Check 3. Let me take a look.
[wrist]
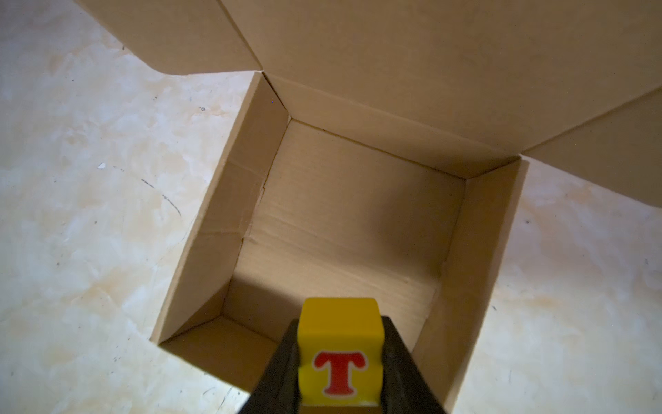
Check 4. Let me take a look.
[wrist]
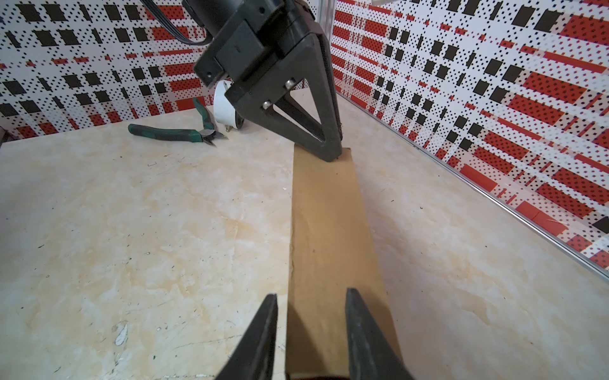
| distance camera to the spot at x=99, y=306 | 8.8 inches. |
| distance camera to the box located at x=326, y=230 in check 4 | 5.0 inches. |
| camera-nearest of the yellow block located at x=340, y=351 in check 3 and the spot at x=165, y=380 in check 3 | The yellow block located at x=340, y=351 in check 3. |
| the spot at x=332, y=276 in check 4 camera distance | 4.3 inches. |
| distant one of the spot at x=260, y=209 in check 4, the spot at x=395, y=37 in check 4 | The spot at x=395, y=37 in check 4. |
